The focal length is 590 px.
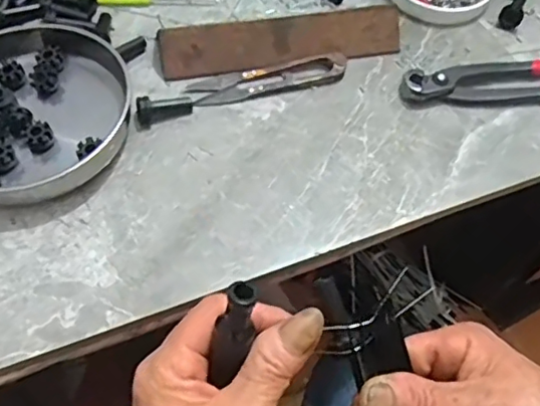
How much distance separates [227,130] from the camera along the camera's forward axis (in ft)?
1.354

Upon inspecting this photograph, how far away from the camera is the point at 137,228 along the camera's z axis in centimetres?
36.7

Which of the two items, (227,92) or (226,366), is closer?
(226,366)

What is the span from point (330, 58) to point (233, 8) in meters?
0.100

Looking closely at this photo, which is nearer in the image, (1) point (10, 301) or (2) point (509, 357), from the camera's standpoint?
(2) point (509, 357)

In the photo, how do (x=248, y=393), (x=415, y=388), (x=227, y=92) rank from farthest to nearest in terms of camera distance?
(x=227, y=92) > (x=415, y=388) > (x=248, y=393)

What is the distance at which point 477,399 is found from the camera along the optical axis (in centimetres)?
26.6

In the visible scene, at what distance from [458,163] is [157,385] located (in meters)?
0.259

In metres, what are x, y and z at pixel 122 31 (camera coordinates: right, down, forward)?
(-0.116, -0.136, 0.464)

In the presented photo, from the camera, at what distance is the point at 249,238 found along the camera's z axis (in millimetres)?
366

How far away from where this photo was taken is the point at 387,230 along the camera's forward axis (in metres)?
0.377

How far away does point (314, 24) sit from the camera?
44.5cm

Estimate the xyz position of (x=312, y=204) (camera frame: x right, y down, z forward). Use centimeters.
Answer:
(2.7, 0.1, 38.2)

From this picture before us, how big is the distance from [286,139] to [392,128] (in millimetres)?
77

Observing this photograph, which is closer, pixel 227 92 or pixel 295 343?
pixel 295 343

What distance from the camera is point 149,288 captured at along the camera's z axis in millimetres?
343

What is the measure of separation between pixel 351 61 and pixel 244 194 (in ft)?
0.484

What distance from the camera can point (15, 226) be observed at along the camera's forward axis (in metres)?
0.362

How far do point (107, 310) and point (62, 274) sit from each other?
37 millimetres

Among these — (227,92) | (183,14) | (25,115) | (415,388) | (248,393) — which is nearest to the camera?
(248,393)

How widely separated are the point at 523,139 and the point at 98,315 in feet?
1.023

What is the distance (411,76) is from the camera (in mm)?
434

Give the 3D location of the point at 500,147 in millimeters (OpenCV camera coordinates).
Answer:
(162, -39, 420)
